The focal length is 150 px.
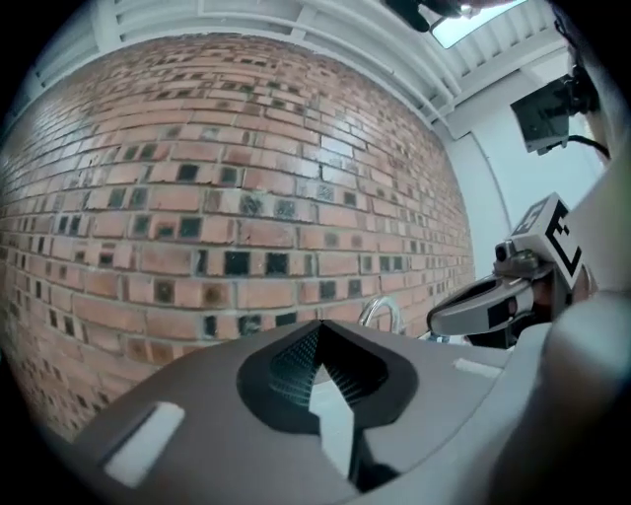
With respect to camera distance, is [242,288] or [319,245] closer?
[242,288]

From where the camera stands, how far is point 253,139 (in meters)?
0.30

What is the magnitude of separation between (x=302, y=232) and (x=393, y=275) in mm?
322

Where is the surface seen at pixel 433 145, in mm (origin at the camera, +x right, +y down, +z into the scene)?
(971, -881, 908)

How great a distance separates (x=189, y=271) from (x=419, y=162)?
3.511 feet

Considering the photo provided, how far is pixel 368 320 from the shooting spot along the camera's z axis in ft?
0.86

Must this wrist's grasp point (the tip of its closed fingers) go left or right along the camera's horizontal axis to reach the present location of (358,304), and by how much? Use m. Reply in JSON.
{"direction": "right", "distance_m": 0.098}

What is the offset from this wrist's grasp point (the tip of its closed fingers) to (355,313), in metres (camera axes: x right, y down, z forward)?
(0.089, 0.110, 0.251)

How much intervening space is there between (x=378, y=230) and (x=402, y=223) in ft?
0.48

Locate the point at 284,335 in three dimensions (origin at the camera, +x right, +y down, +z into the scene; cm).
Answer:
(-1.9, 5.0, 7.9)

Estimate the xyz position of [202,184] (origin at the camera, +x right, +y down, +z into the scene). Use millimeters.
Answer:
(-237, -135, 248)

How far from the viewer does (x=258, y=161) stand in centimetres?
30.4

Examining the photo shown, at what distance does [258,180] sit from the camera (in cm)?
30.0

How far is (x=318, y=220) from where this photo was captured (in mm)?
350

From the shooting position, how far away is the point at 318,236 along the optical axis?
345 mm

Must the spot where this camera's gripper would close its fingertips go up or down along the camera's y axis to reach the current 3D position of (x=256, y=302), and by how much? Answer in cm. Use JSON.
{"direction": "down", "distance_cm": 4.9}

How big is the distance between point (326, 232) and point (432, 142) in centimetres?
141.1

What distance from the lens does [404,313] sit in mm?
445

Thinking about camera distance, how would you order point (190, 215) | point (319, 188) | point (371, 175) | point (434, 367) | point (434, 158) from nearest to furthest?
point (434, 367) < point (190, 215) < point (319, 188) < point (371, 175) < point (434, 158)

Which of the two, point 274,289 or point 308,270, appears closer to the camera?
point 274,289

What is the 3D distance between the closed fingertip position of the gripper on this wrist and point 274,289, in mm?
204

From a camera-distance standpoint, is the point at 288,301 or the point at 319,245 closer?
the point at 288,301

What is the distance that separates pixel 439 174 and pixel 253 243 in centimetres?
122.5

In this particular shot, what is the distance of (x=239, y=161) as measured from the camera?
0.934ft

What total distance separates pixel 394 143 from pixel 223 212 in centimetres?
78.2

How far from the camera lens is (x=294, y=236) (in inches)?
12.60

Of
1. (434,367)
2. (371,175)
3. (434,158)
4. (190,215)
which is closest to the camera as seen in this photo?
(434,367)
